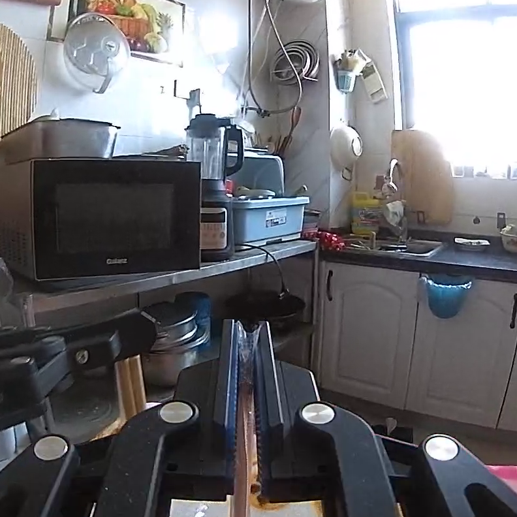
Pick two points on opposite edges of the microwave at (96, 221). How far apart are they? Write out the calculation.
Actual size ≈ 25.3 cm
Opposite edges: (95, 158), (98, 275)
Apparent size = √((98 - 95)² + (275 - 158)²) = 117 px
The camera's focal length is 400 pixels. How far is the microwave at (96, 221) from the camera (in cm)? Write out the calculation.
Distance = focal length × actual size / apparent size = 400 × 25.3 / 117 = 86.5 cm
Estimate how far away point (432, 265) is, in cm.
133.8
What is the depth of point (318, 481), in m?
0.066
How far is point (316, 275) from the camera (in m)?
1.622
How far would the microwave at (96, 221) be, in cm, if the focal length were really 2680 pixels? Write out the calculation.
Distance = focal length × actual size / apparent size = 2680 × 25.3 / 117 = 579.5 cm
